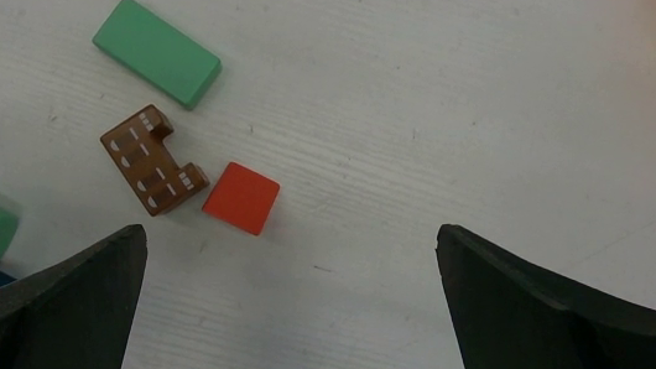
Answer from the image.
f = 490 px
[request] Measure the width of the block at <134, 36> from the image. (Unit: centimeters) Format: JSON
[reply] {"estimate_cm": 2.8}
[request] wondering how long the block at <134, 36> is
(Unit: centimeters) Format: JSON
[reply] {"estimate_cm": 5.7}
